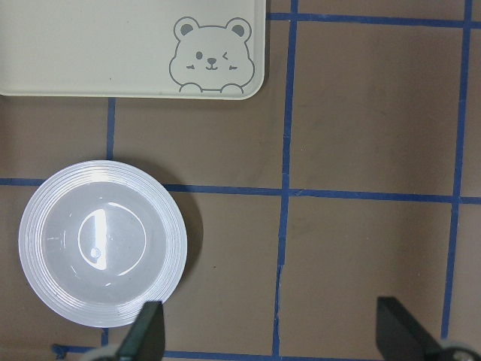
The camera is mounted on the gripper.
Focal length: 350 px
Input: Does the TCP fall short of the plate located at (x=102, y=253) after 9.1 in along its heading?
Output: yes
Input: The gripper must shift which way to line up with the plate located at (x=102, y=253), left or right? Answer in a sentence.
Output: The lateral correction needed for the plate located at (x=102, y=253) is to the left.
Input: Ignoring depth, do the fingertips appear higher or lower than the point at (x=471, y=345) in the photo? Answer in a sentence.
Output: The fingertips are higher in the photo.
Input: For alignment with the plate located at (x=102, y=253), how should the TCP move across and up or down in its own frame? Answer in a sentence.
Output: Move the gripper 8.1 in to the left and 3.1 in down.
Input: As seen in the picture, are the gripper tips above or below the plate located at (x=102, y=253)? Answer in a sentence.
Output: In the picture, the gripper tips are below the plate located at (x=102, y=253).
